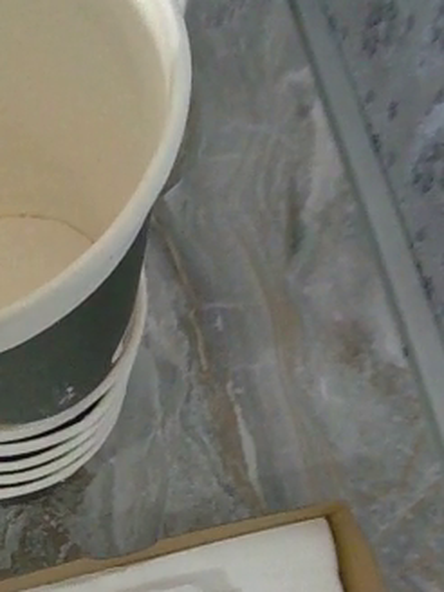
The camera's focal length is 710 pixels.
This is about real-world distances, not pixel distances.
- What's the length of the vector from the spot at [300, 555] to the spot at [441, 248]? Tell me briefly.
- The distance is about 8.7 inches.
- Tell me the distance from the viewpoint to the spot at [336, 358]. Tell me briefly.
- The spot at [336, 358] sits about 16.4 inches away.
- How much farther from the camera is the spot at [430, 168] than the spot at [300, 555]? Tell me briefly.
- The spot at [430, 168] sits 5.1 inches further back.
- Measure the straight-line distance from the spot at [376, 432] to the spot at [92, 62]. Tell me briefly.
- Looks like 12.4 inches.
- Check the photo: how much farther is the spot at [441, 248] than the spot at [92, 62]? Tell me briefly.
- My estimate is 12.7 inches.
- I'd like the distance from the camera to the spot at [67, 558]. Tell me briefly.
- It's 13.1 inches away.
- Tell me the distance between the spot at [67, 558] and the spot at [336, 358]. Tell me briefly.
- About 7.4 inches.
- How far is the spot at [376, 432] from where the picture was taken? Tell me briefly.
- Its depth is about 15.8 inches.
